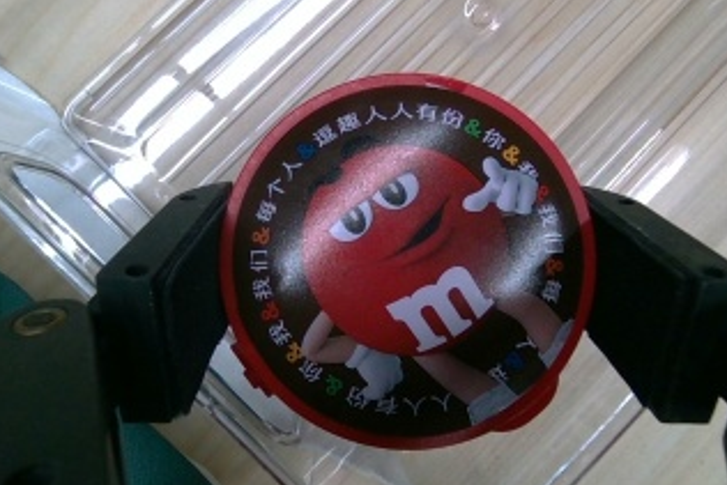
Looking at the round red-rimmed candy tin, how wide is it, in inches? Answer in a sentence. The round red-rimmed candy tin has a width of 2.6 inches.
